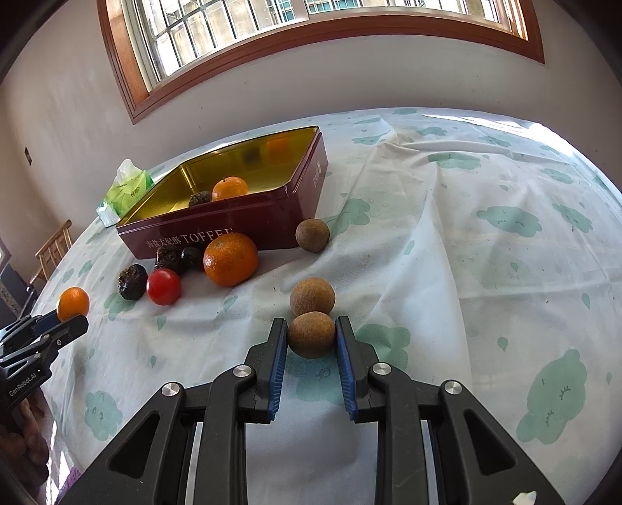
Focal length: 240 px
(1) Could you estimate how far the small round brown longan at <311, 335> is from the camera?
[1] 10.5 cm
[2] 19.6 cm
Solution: [1]
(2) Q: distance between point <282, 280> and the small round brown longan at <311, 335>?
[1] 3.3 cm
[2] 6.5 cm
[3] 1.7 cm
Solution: [2]
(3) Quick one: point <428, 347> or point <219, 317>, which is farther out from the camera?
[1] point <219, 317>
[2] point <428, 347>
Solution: [1]
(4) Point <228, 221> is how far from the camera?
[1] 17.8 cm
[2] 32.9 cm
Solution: [1]
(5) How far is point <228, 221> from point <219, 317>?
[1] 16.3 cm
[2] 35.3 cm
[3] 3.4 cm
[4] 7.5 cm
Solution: [4]
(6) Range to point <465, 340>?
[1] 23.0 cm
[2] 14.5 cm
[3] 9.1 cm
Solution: [3]
